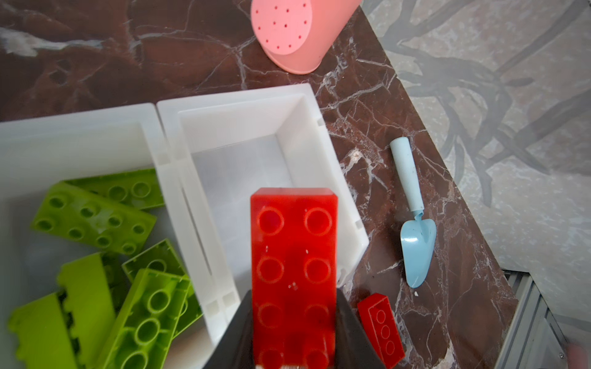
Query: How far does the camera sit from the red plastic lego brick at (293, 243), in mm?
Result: Roughly 72mm from the viewpoint.
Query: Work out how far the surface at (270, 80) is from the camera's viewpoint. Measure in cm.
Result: Estimated at 26.1cm.
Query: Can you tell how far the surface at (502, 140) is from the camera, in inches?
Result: Its depth is about 13.8in.
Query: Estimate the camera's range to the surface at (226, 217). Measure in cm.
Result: Looks like 20.3cm.
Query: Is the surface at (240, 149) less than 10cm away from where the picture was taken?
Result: no
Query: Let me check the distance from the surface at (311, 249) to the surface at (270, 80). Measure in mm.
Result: About 239mm.
